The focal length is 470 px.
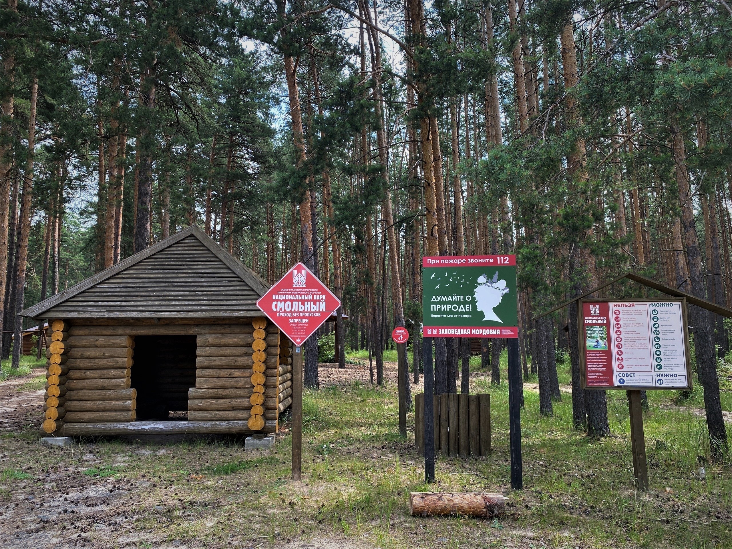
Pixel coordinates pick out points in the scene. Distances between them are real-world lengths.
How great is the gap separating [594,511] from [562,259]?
5.14 metres

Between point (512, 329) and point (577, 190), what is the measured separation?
12.6 ft

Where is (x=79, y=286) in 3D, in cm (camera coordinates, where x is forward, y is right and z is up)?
(958, -586, -24)

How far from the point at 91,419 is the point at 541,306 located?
9.49m

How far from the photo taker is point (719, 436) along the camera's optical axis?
7.72 meters

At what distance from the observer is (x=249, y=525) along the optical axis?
17.4 ft

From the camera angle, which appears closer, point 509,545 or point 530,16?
point 509,545

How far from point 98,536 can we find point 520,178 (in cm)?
777

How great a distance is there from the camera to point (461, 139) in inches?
1011

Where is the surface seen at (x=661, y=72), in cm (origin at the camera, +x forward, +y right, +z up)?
(657, 414, 284)

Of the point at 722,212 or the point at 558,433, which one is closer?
the point at 558,433

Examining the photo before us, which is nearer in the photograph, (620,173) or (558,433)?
(558,433)

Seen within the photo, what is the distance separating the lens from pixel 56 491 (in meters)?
6.55

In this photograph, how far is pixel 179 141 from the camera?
13.2 metres

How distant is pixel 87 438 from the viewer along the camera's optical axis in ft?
31.0

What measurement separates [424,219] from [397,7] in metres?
8.38

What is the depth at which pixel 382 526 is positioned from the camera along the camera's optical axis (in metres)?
5.19

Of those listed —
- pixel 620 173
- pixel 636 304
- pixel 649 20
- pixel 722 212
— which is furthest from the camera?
pixel 722 212

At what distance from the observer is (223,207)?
2242 centimetres

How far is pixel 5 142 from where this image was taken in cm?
1389

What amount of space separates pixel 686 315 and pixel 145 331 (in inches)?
365

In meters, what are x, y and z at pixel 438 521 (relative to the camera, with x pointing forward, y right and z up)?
(5.35, 0.83, -2.82)

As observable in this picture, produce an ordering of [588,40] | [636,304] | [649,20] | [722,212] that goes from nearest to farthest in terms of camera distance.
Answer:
[636,304], [649,20], [588,40], [722,212]
